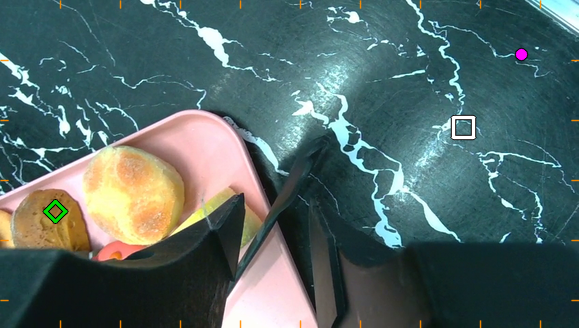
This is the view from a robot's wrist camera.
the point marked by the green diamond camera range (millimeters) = 219
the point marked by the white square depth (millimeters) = 165
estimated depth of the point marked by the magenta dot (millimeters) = 152
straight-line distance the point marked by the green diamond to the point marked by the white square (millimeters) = 284
